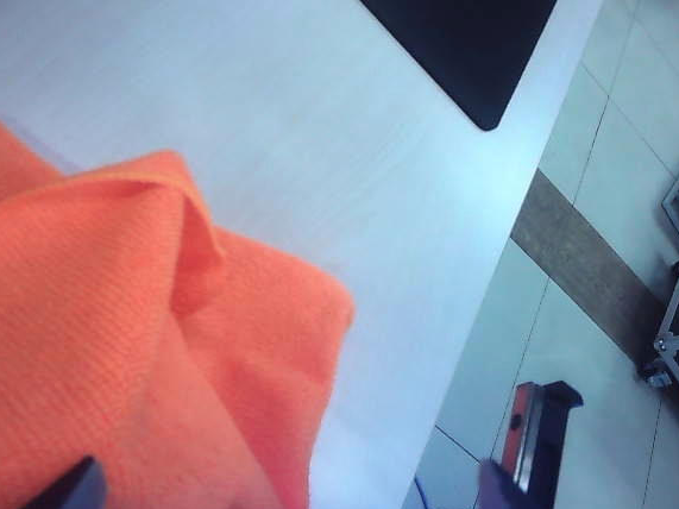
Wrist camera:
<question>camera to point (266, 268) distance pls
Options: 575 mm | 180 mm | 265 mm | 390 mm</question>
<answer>265 mm</answer>
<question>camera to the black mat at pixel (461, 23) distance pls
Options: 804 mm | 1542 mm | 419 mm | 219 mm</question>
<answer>419 mm</answer>
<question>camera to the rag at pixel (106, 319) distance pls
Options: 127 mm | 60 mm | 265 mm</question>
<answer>127 mm</answer>
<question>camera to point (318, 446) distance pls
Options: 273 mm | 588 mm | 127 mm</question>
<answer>273 mm</answer>
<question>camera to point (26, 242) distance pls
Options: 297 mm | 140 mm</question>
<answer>140 mm</answer>
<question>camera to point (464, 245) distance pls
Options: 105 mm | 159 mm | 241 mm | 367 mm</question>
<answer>367 mm</answer>
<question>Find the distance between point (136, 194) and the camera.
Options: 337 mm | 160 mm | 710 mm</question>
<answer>160 mm</answer>
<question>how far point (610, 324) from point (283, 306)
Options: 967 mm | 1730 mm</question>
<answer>1730 mm</answer>
